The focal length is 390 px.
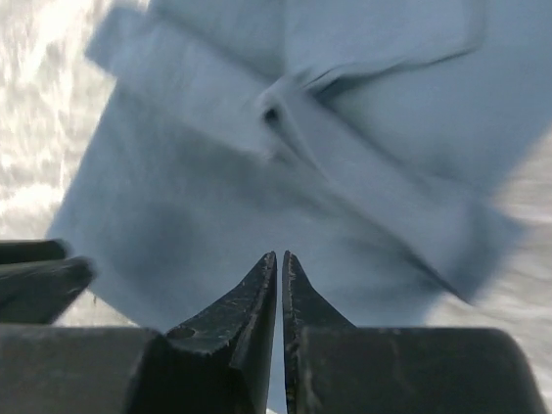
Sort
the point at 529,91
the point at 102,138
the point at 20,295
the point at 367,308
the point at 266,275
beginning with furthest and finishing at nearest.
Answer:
the point at 102,138 → the point at 367,308 → the point at 529,91 → the point at 20,295 → the point at 266,275

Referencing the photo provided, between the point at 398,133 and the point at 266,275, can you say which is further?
the point at 398,133

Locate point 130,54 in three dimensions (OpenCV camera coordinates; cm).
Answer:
(-8.2, -8.6, 22.0)

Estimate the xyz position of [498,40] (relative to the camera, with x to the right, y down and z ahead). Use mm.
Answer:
(112, -83, 188)

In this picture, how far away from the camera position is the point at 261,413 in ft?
0.26

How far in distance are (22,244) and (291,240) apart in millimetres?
135

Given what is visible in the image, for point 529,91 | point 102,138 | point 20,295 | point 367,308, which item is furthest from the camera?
point 102,138

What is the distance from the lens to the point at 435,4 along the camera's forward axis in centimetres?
19.3

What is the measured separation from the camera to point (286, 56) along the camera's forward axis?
0.22 m

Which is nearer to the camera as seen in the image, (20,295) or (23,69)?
(20,295)

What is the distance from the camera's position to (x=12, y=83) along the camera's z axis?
0.26m

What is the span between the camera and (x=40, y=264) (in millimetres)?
166

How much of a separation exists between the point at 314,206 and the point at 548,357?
0.514 ft

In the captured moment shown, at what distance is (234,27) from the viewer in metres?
0.22

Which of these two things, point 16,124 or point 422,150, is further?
point 16,124

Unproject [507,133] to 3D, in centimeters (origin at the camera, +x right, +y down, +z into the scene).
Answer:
(12.0, -3.8, 19.3)

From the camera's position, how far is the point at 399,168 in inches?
7.96

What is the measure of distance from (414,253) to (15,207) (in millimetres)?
271

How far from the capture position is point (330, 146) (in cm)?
19.6

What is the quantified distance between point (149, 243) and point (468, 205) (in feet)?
0.63

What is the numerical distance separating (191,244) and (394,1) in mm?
179

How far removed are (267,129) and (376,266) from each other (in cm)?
9.8

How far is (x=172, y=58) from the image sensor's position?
211mm
